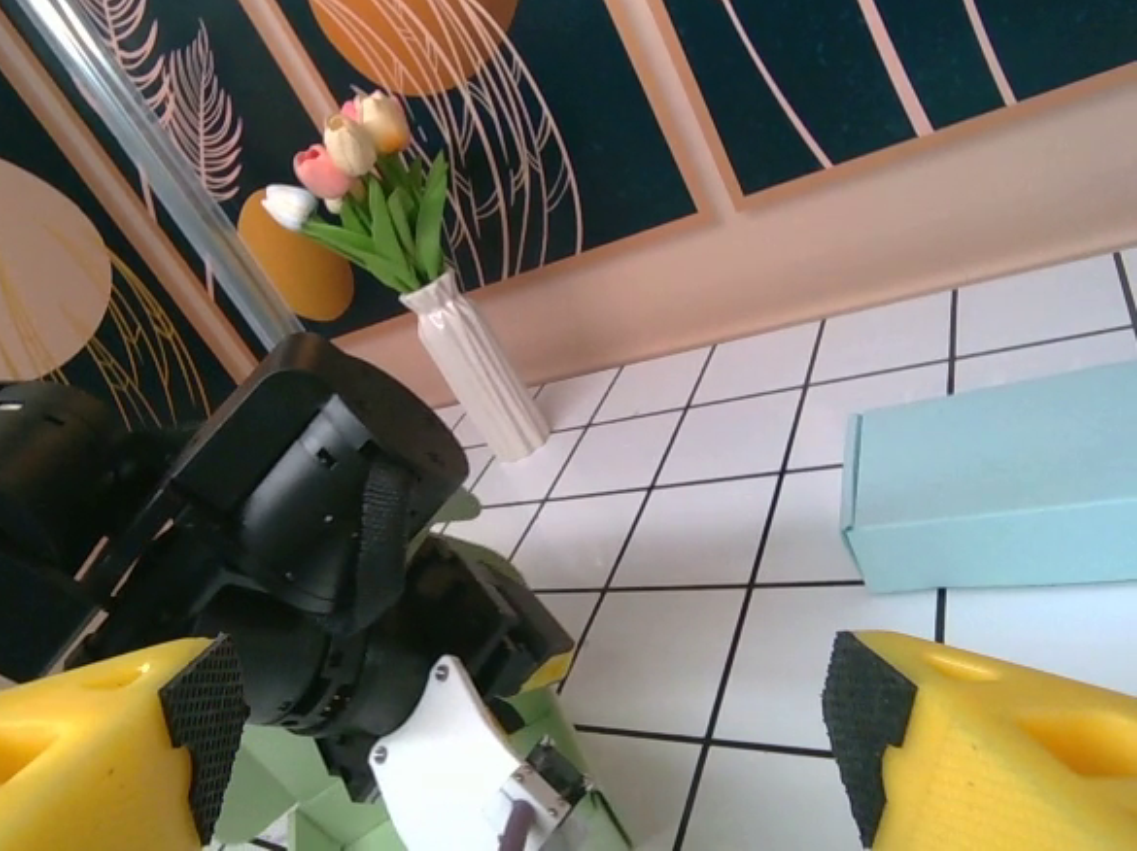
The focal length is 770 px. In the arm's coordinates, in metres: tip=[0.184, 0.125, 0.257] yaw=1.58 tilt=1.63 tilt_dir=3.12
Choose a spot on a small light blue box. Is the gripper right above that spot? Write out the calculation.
Small light blue box: pixel (996, 486)
Spot straight below the gripper: below the image
Error right in the image: about 0.139 m
Error up in the image: about 0.239 m
Image right, in the arm's axes = (cos(yaw), sin(yaw)) = (cos(1.58), sin(1.58)) = (-0.009, 1.000)
Image up, in the arm's axes = (-sin(yaw), cos(yaw)) = (-1.000, -0.009)
Move = error right * image right + error up * image up = 0.139 * (-0.009, 1.000) + 0.239 * (-1.000, -0.009) = (-0.240, 0.137) m
Goal = tip + move = (0.184, 0.125) + (-0.240, 0.137) = (-0.056, 0.262) m
Distance to move = sqrt((-0.240)^2 + 0.137^2) = 0.276 m
Lined up (within 0.02 m)? 0.276 >= 0.02, so no
